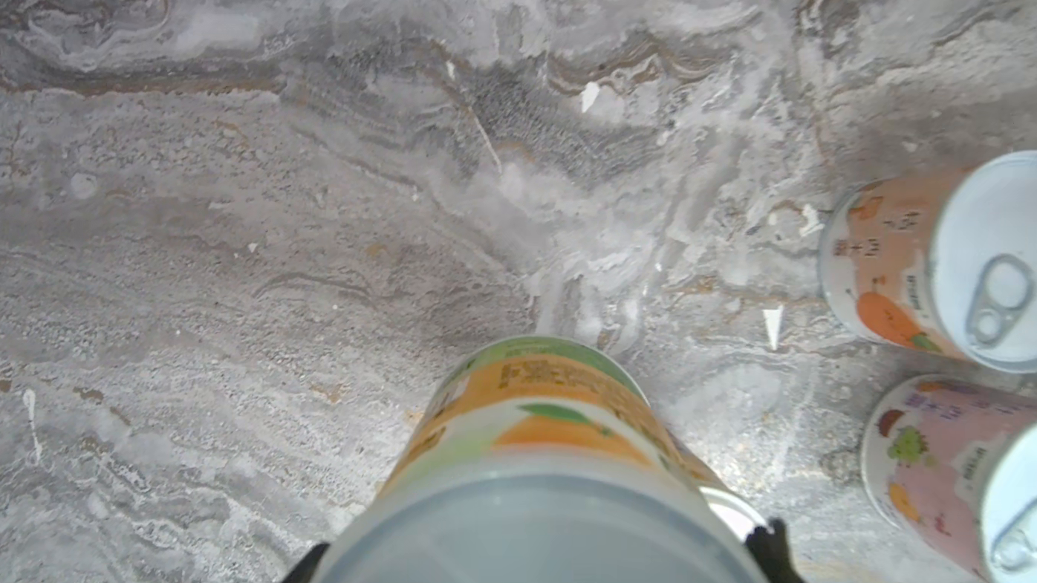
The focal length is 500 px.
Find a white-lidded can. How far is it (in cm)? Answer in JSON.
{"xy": [968, 262], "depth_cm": 18.0}
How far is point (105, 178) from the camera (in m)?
0.208
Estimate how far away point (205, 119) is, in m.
0.210
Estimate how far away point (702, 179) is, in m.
0.231
